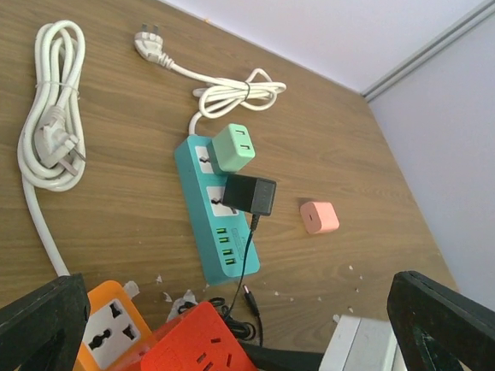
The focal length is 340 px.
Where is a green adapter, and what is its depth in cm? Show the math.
Pixel: (232, 152)
Edge pixels: (210, 155), (251, 141)
Size in pixels = sqrt((251 - 210)^2 + (155 - 141)^2) = 43 px
True size: about 4.7 cm
Distance = focal length * true size / size in pixels = 340 * 4.7 / 43 = 37.2 cm
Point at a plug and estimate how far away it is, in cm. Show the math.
Pixel: (247, 193)
Edge pixels: (245, 211), (252, 177)
Size in pixels = sqrt((252 - 245)^2 + (211 - 177)^2) = 35 px
True size: about 3.2 cm
Distance = focal length * true size / size in pixels = 340 * 3.2 / 35 = 31.1 cm
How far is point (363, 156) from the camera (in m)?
0.702
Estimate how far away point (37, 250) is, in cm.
25.3
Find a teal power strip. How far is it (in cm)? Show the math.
Pixel: (220, 227)
Edge pixels: (197, 136), (233, 278)
Size in pixels = sqrt((233 - 197)^2 + (278 - 136)^2) = 146 px
True size: about 15.7 cm
Distance = focal length * true size / size in pixels = 340 * 15.7 / 146 = 36.6 cm
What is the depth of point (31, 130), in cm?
27.4
